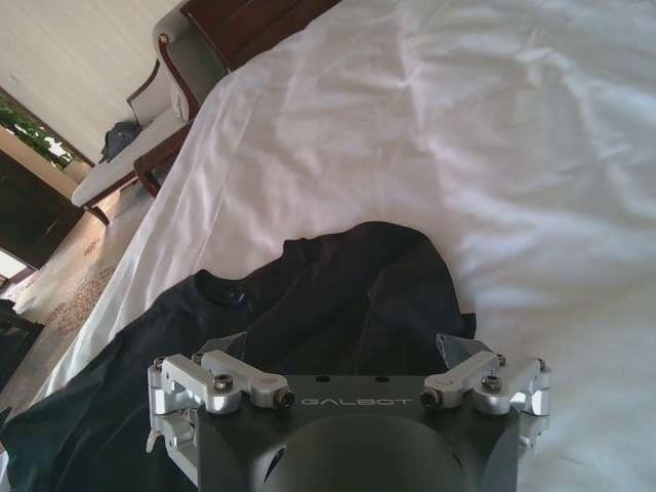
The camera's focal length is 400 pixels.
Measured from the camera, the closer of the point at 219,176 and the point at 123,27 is the point at 219,176.
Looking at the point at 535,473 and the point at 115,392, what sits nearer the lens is the point at 535,473.
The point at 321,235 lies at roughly 19.7 inches from the camera.
